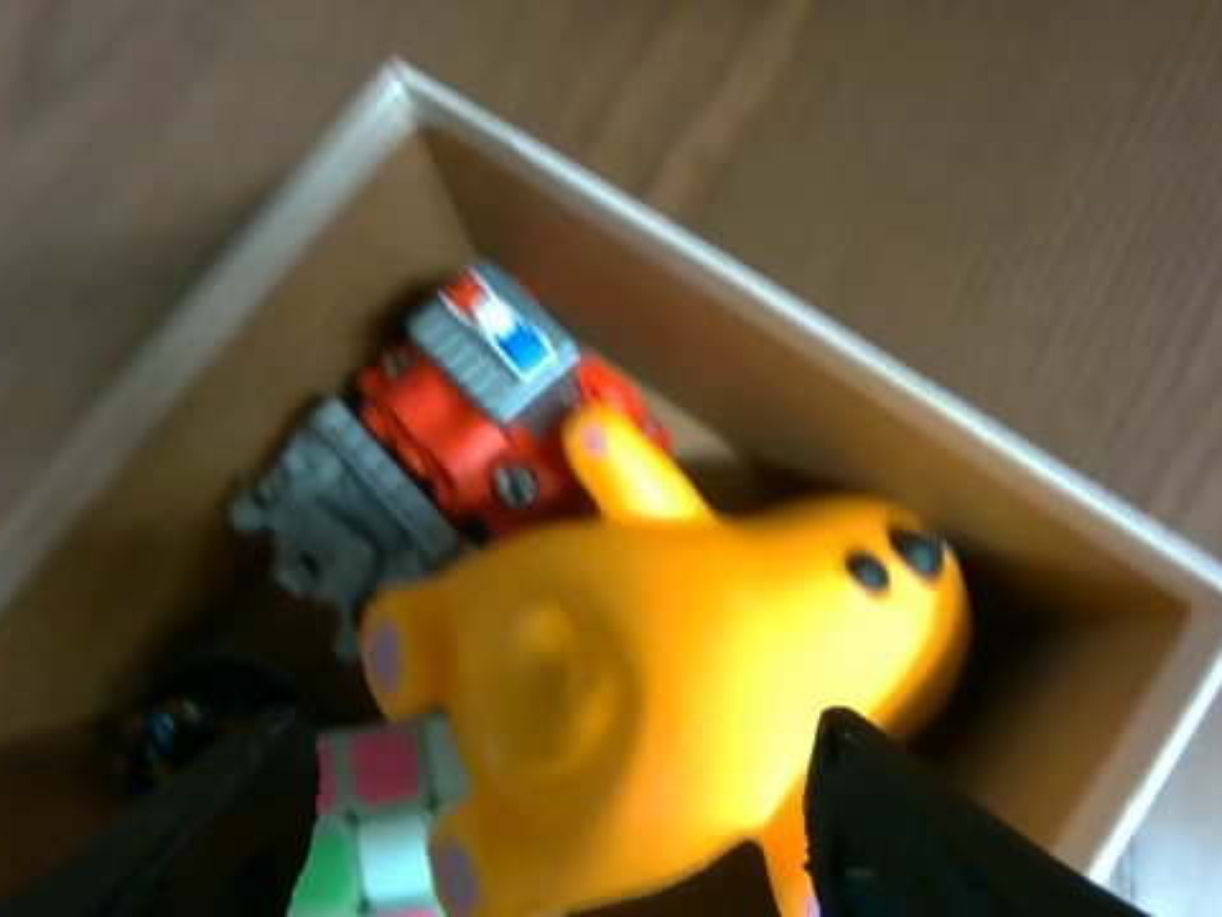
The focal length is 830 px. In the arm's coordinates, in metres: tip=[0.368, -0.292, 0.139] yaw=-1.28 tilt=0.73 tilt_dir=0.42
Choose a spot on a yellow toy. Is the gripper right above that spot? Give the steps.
Yellow toy: pixel (632, 650)
Spot straight below the gripper: (573, 732)
Error right in the picture ~ 0.009 m
Error up in the picture ~ 0.014 m
Picture right, in the arm's axes = (cos(yaw), sin(yaw)) = (cos(-1.28), sin(-1.28)) = (0.287, -0.958)
Picture up, in the arm's axes = (-sin(yaw), cos(yaw)) = (0.958, 0.287)
Move = error right * picture right + error up * picture up = 0.009 * (0.287, -0.958) + 0.014 * (0.958, 0.287) = (0.016, -0.005) m
Goal = tip + move = (0.368, -0.292) + (0.016, -0.005) = (0.384, -0.297) m
Length of the move = sqrt(0.016**2 + (-0.005)**2) = 0.017 m
Lined up (within 0.02 m)? 0.017 < 0.02, so yes
